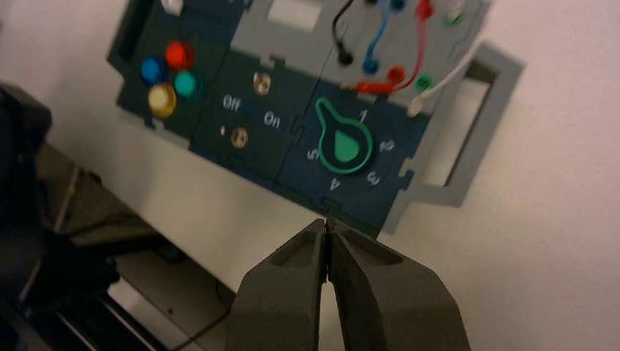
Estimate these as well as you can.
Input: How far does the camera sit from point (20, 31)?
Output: approximately 51.9 cm
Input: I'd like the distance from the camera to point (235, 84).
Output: approximately 30.0 cm
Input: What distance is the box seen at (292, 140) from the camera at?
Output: approximately 28.0 cm
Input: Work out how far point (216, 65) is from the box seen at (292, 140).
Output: approximately 11.3 cm
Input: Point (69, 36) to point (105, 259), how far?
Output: approximately 36.6 cm
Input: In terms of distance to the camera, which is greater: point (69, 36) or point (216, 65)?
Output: point (69, 36)
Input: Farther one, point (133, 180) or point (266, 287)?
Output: point (133, 180)
